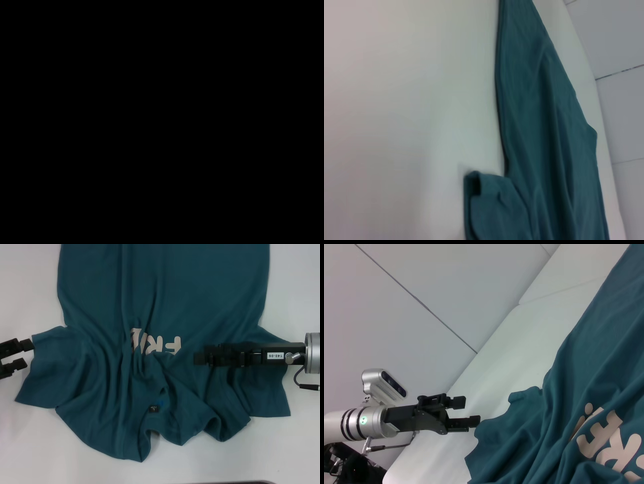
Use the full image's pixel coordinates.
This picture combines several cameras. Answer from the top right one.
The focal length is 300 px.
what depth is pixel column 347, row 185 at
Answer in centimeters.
14.2
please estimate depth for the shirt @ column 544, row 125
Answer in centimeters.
43.7
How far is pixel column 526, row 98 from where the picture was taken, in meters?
0.410
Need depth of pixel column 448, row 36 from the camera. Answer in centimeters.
26.5
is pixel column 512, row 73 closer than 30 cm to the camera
No
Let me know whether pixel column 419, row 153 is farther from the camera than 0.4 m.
No
